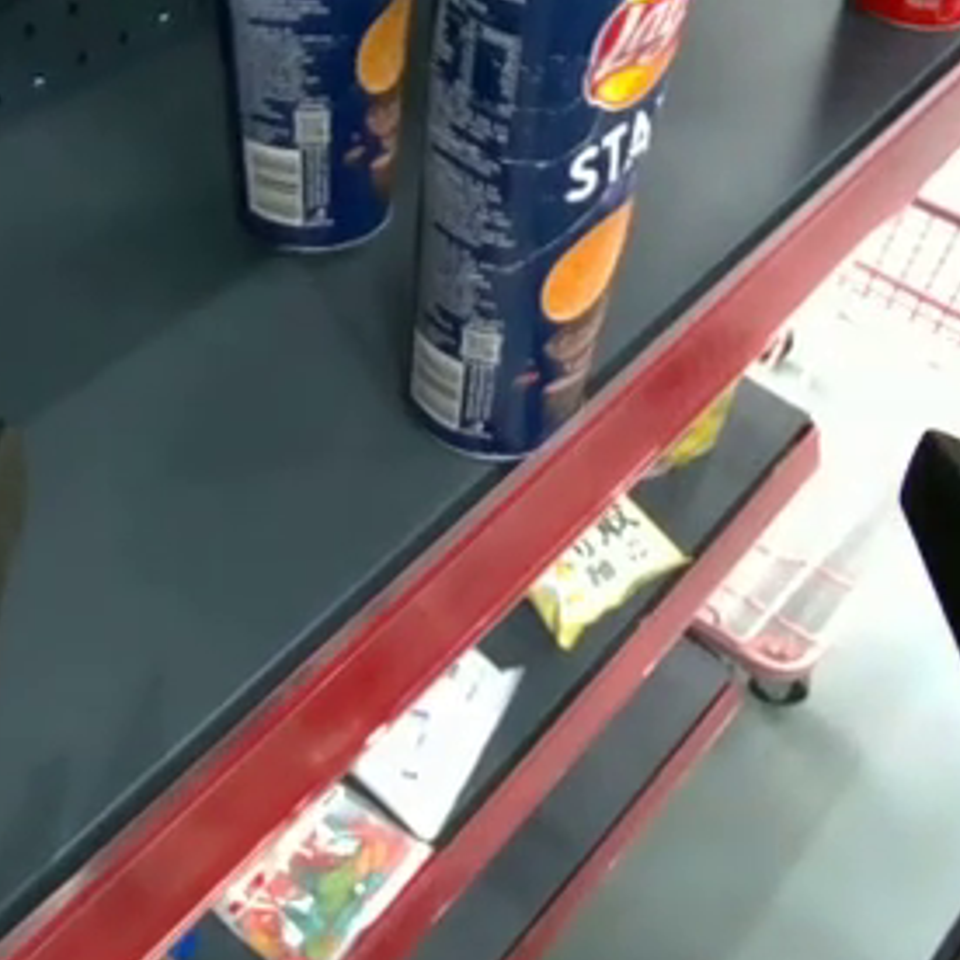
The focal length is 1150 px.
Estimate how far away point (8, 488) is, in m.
0.120
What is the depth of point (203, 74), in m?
0.545
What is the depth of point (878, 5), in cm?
59.2
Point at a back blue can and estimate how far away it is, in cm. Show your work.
Location: (307, 64)
Opposite edges: (227, 62), (408, 62)
Size in pixels = 408 - 227 = 181 px
Physical size ≈ 6.9 cm
Distance = focal length * physical size / size in pixels = 1150 * 6.9 / 181 = 43.8 cm
